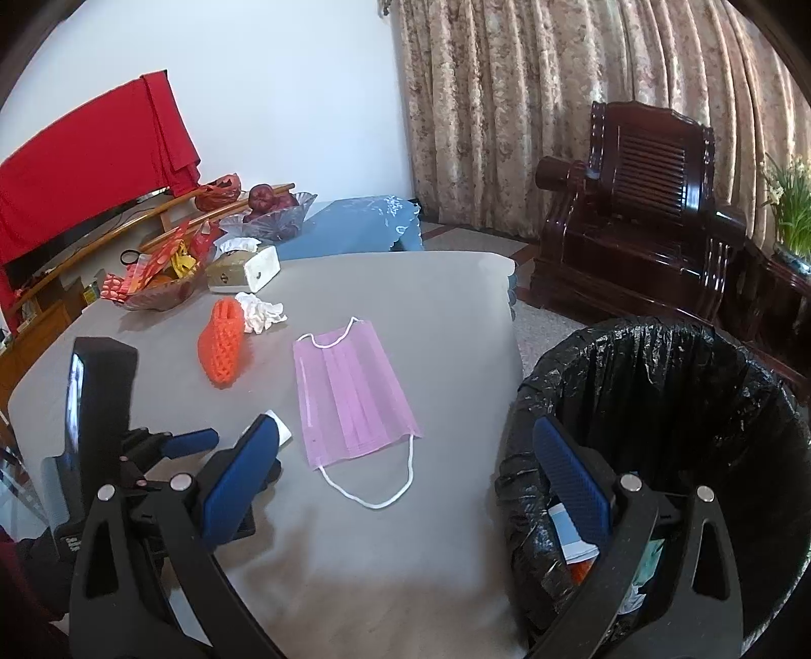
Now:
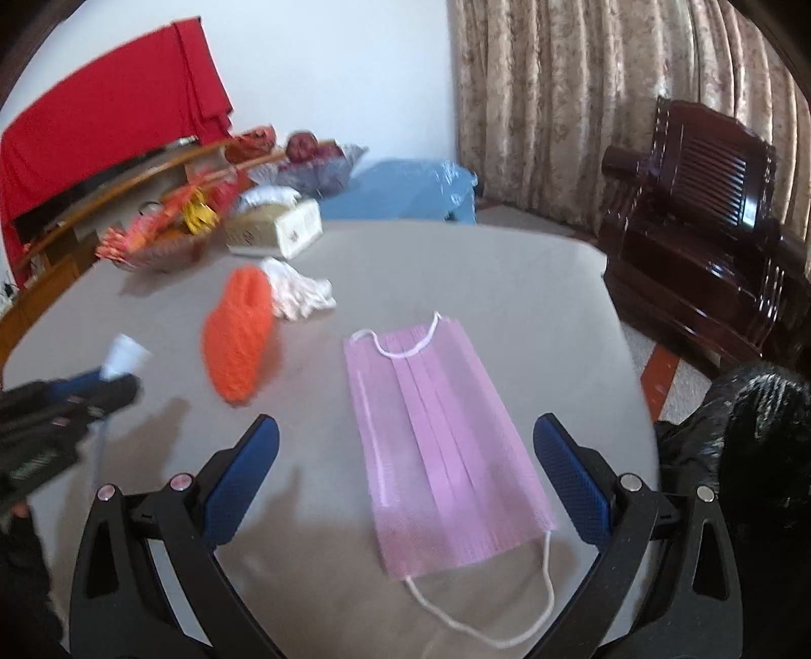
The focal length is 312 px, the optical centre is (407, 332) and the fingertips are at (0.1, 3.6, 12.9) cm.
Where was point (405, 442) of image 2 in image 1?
[325, 393]
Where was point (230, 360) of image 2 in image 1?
[218, 355]
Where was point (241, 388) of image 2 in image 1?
[226, 373]
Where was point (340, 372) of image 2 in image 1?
[289, 361]
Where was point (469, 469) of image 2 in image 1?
[363, 405]
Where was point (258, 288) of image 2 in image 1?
[234, 310]
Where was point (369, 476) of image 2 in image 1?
[302, 412]
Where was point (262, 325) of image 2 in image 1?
[239, 333]
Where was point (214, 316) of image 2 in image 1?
[205, 332]
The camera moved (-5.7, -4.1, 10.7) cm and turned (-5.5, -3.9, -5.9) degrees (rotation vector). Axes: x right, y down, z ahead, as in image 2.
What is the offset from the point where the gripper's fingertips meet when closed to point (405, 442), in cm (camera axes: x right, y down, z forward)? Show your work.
Same point in image 1: (325, 393)
Lens distortion: small
With the camera's turn undone = (325, 393) rotated by (5.5, 3.9, 5.9) degrees = (344, 354)
Shift in y = 354 - 442 = -88 px
Pixels from centre = 354 - 332 = 22 px
Depth = (focal length * move down - pixels from centre * move ahead) / shift = (312 * (-4.1) - 22 * 10.7) / (-88) = (-1279.2 - 235.4) / (-88) = -1514.6 / (-88) = 17.2 cm
Right of the camera: about -0.1 cm
Down from the camera: about 6.4 cm
Offset = (right, down, depth) - fingertips = (-0.1, 6.4, 17.2) - (0.1, 3.6, 12.9) = (-0.2, 2.8, 4.3) cm
Between the fingers? no
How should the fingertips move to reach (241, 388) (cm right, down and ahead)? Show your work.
Same point in image 1: (226, 373)
Lens distortion: large, but it has little effect on this depth
With the camera's turn undone = (226, 373) rotated by (5.5, 3.9, 5.9) degrees = (253, 325)
Shift in y = 325 - 388 = -63 px
Pixels from centre = 325 - 332 = -7 px
Depth = (focal length * move down - pixels from centre * move ahead) / shift = (312 * (-4.1) - (-7) * 10.7) / (-63) = (-1279.2 - (-74.9)) / (-63) = -1204.3 / (-63) = 19.1 cm
Right of the camera: about -11.5 cm
Down from the camera: about 3.9 cm
Offset = (right, down, depth) - fingertips = (-11.5, 3.9, 19.1) - (0.1, 3.6, 12.9) = (-11.6, 0.3, 6.2) cm
Between the fingers? no
